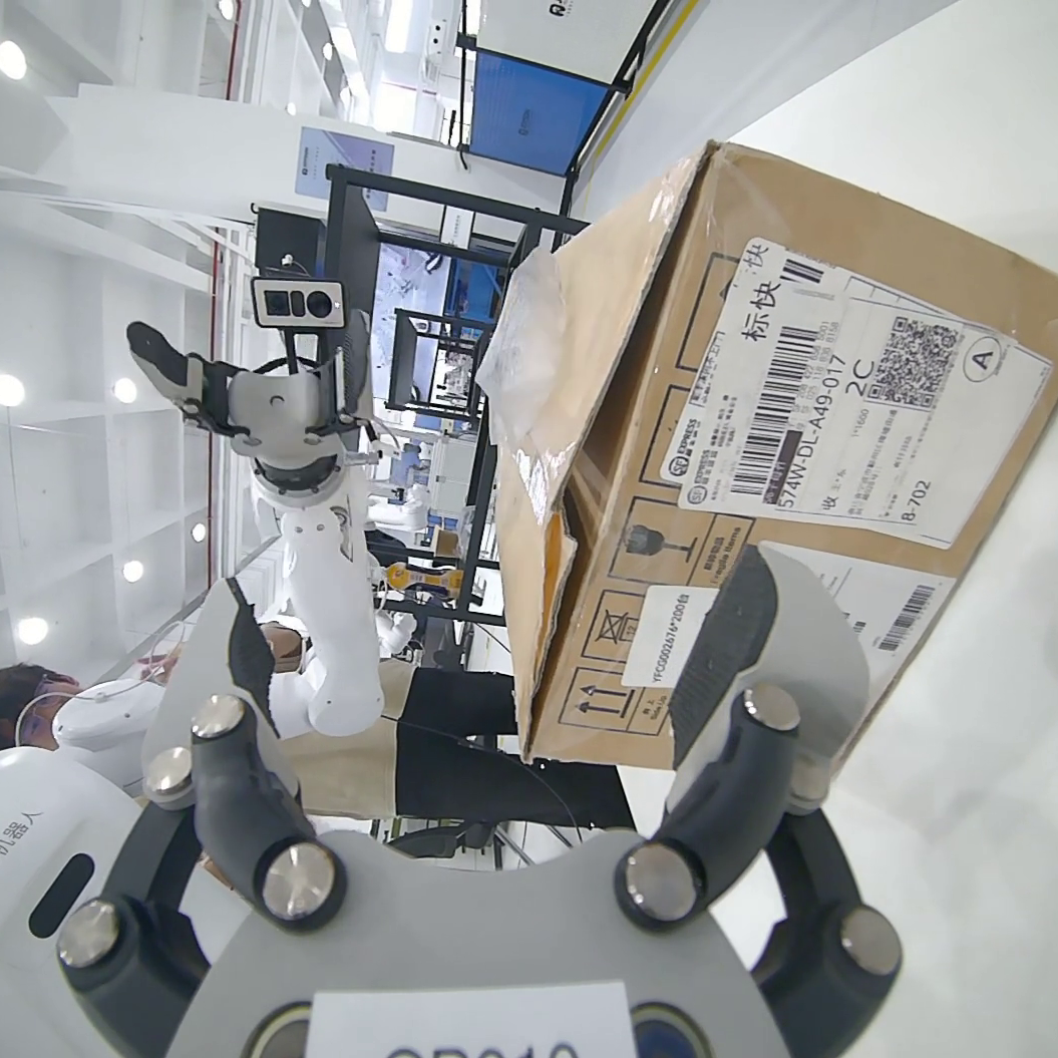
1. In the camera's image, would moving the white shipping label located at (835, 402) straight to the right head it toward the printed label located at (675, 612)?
no
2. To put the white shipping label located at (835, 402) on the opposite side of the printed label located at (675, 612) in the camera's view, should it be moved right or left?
left
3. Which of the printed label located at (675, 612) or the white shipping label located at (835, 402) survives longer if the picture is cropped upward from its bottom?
the white shipping label
